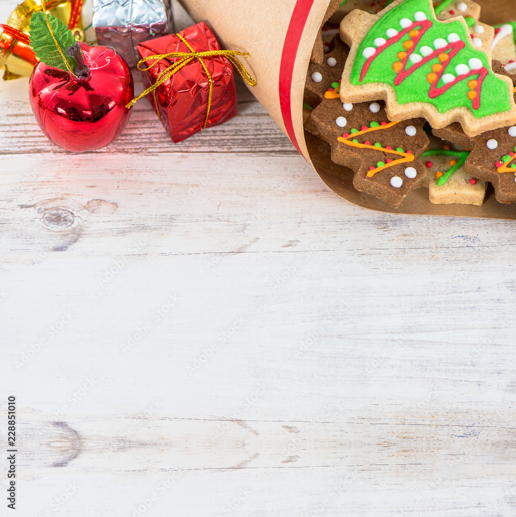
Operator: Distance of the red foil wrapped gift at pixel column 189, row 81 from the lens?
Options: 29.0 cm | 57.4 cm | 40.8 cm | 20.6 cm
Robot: 29.0 cm
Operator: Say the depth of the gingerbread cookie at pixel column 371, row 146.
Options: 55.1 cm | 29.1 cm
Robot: 29.1 cm
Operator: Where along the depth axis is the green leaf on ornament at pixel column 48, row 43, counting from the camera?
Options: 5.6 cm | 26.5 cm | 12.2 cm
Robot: 26.5 cm
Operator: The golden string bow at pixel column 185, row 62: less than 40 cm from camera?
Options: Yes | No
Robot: Yes
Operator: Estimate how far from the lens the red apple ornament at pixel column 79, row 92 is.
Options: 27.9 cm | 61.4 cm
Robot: 27.9 cm
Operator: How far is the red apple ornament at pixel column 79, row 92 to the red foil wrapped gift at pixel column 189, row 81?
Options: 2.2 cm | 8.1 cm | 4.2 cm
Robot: 4.2 cm
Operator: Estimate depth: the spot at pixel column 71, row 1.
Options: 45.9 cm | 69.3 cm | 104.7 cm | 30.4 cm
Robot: 30.4 cm
